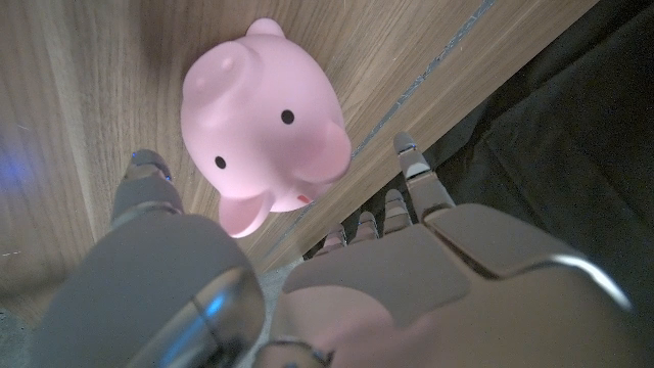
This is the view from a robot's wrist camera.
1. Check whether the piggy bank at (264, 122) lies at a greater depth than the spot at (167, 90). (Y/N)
N
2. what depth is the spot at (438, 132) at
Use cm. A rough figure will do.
51 centimeters.
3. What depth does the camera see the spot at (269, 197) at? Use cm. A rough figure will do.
Approximately 15 centimeters.
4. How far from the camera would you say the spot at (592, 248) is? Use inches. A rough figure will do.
Looks like 15 inches.
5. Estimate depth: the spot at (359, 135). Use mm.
About 368 millimeters from the camera.
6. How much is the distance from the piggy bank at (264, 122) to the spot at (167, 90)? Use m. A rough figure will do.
It's about 0.11 meters.
